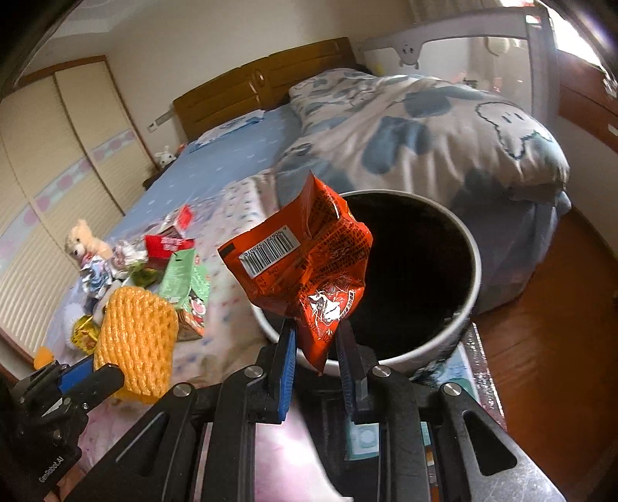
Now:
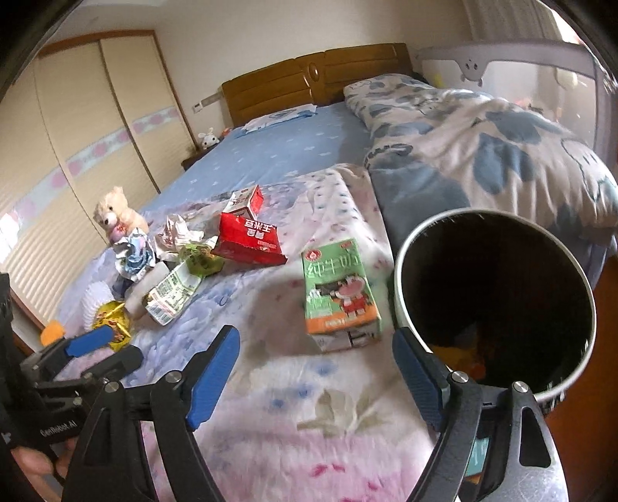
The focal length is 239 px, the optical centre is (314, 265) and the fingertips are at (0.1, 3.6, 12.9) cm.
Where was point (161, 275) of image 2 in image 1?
[114, 290]
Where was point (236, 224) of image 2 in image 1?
[156, 243]
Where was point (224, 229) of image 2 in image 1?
[149, 248]
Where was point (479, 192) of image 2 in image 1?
[365, 175]
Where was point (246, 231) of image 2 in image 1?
[163, 247]
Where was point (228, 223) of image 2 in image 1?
[151, 243]
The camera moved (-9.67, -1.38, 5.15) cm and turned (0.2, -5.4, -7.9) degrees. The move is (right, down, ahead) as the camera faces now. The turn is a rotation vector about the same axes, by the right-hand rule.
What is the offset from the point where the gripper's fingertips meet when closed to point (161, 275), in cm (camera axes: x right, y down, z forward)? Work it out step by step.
Same point in image 1: (114, 290)
Lens distortion: too large to triangulate
Depth ≈ 26.3 cm
Right of the camera ≈ -19.8 cm
Down from the camera ≈ 1.4 cm
Offset = (right, down, depth) − fingertips = (-19.8, 1.4, 26.3) − (0.1, 3.6, 12.9) = (-19.9, -2.2, 13.4) cm
If I closed now, would that point be between the fingertips? no
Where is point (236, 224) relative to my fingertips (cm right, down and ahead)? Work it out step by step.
Same point in image 1: (156, 243)
Lens distortion: too large to triangulate
Depth ≈ 22.7 cm
Right of the camera ≈ -7.8 cm
Down from the camera ≈ -4.1 cm
Offset = (right, down, depth) − fingertips = (-7.8, -4.1, 22.7) − (0.1, 3.6, 12.9) = (-7.9, -7.7, 9.8) cm
If I closed now, would that point be between the fingertips? no
